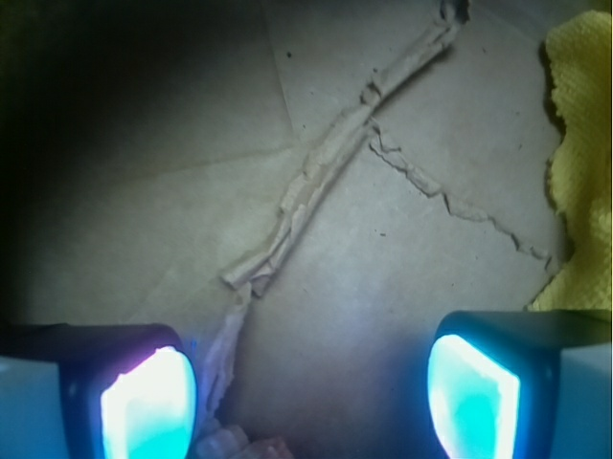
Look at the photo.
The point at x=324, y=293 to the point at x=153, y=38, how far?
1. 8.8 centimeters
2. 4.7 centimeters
1

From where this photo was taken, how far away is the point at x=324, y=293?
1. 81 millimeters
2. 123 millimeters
1

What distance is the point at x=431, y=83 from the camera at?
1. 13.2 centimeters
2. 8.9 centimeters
2

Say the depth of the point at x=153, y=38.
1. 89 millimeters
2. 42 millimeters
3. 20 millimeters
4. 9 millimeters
1

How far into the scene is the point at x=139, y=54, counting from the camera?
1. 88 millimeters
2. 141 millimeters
1

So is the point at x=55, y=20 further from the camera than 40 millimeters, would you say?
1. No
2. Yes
2

